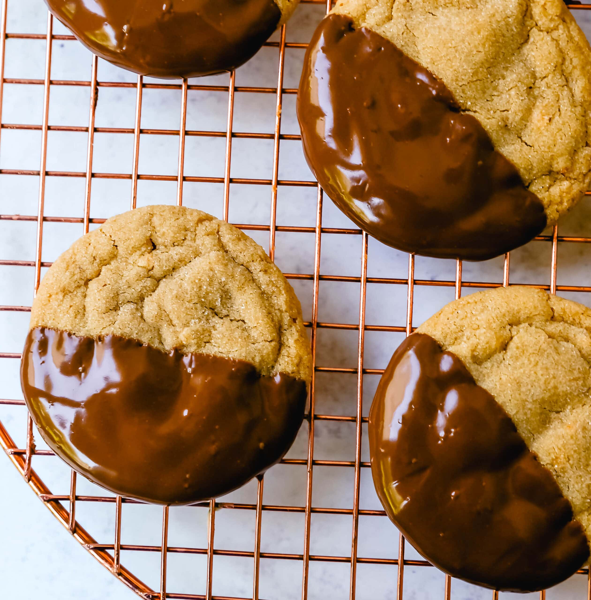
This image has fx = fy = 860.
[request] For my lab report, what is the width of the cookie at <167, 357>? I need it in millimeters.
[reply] 76 mm
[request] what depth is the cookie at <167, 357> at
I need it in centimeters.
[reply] 23 cm
